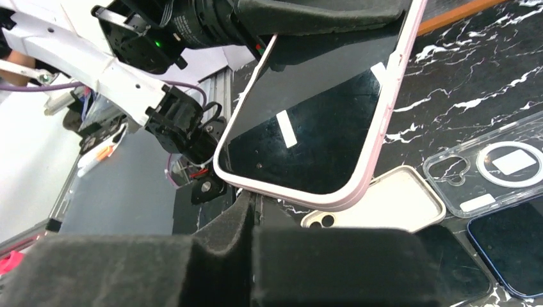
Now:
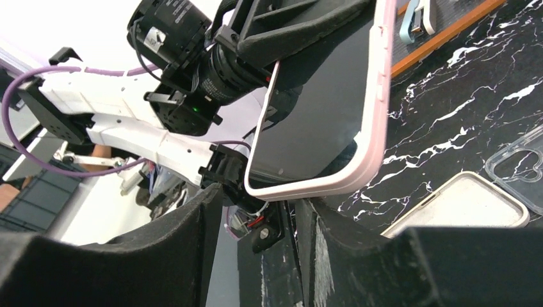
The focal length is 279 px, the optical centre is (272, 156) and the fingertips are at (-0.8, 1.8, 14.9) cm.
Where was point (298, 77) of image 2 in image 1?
[289, 57]
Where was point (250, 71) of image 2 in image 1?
[239, 30]
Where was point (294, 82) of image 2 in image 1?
[282, 61]
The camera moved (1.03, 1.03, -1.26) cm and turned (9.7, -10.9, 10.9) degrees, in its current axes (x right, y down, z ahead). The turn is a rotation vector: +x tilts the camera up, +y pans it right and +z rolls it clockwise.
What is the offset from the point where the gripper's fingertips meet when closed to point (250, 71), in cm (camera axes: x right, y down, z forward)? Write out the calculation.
In image 1: (239, 30)
Lens distortion: too large to triangulate
Depth by eye: about 20.2 cm
Right of the camera = (x - centre x) * depth / focal length = (250 - 272) * 20.2 / 279 = -1.6 cm
Down from the camera = (y - centre y) * depth / focal length = (71 - 156) * 20.2 / 279 = -6.2 cm
From the fingertips = (right, down, depth) - fingertips = (-1.6, -6.2, 20.2) - (-0.8, 1.8, 14.9) = (-0.8, -8.0, 5.3) cm
Is that point where the fingertips would close? no
